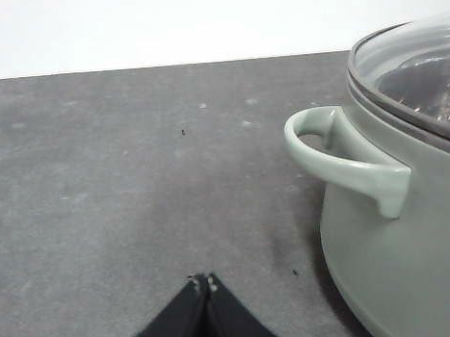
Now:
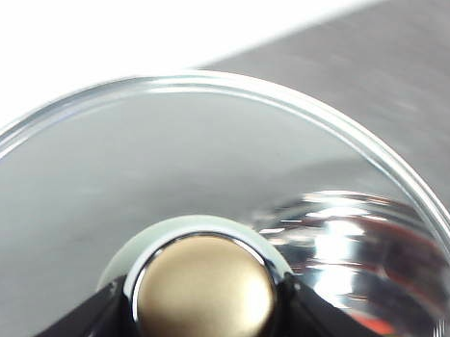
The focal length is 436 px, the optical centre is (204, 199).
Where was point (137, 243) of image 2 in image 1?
moved
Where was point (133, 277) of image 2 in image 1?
moved
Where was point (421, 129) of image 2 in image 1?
out of view
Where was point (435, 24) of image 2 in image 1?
out of view
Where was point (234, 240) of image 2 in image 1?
moved
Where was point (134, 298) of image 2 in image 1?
moved
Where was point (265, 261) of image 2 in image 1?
moved
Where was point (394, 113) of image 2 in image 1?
out of view
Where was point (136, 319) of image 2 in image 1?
moved
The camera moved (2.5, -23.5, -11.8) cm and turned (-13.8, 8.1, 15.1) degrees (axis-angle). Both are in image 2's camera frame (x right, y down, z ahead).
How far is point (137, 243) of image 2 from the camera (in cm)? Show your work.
In image 1: it moved, so can't triangulate
Depth ~ 13.2 cm
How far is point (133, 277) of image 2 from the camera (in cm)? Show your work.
In image 1: it moved, so can't triangulate
Depth ~ 11.5 cm
